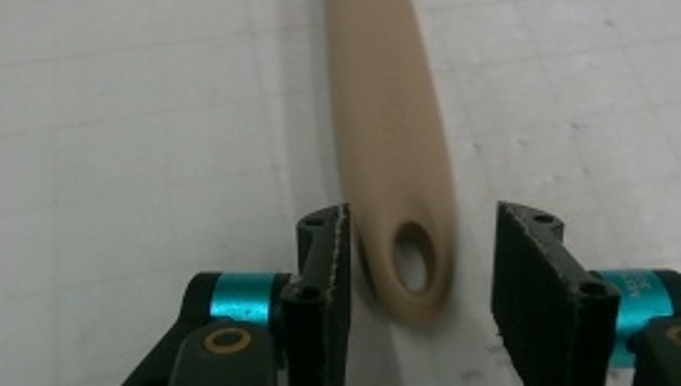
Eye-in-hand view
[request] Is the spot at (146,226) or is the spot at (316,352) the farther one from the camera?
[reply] the spot at (146,226)
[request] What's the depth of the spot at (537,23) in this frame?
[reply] Roughly 14.5 centimetres from the viewpoint.
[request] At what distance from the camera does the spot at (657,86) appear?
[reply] Maybe 13.6 centimetres.
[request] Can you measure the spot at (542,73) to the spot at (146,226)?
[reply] Straight line: 10.1 centimetres.
